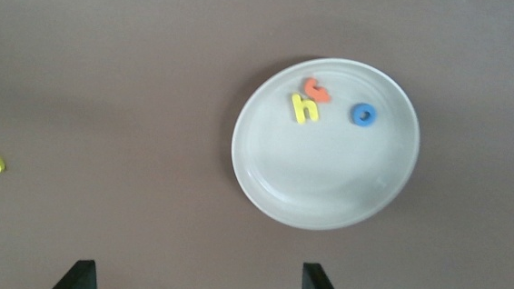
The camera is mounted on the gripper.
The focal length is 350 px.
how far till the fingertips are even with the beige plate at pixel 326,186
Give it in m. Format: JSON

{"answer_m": 0.251}

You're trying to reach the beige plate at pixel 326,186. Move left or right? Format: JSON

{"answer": "right"}

